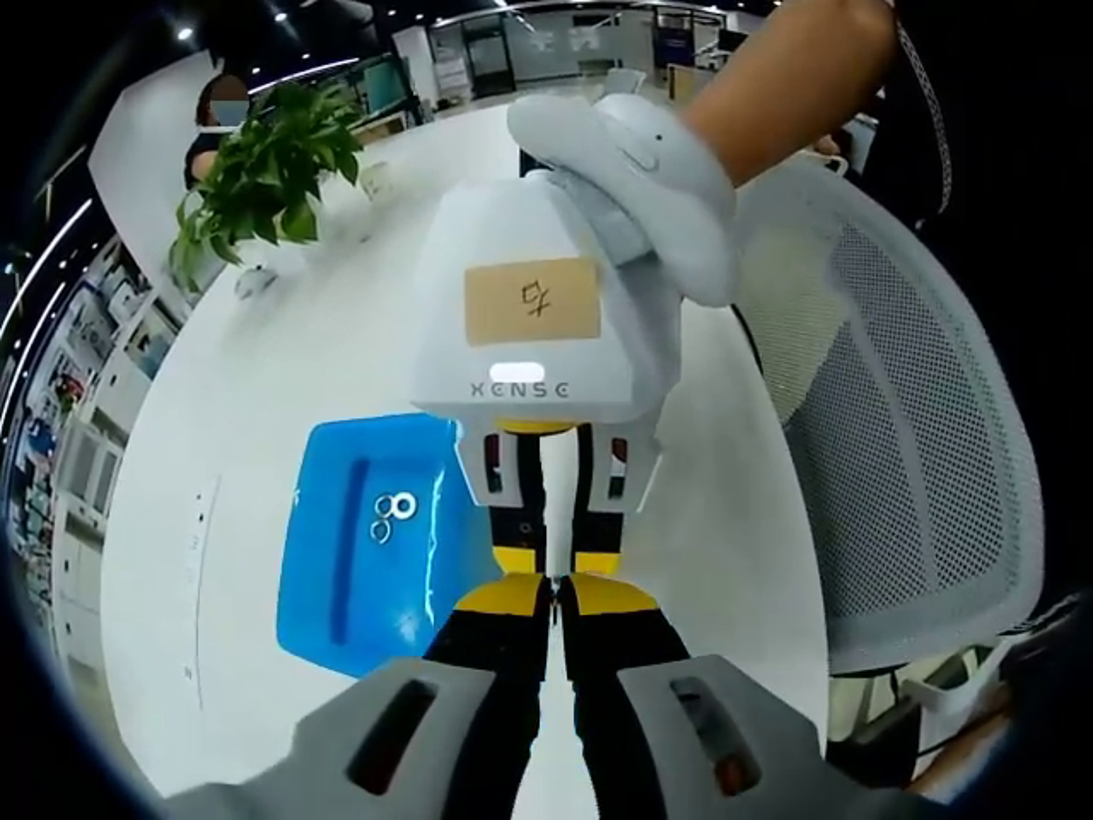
**Length of the tan sticker (longest side) (cm)?**
2.5

**For this image, determine the depth of the blue container. I need it in cm.**
20.4

**How far apart are the blue container located at 362,602 and the tan sticker located at 521,299 in real space, point to point (cm)?**
24.7

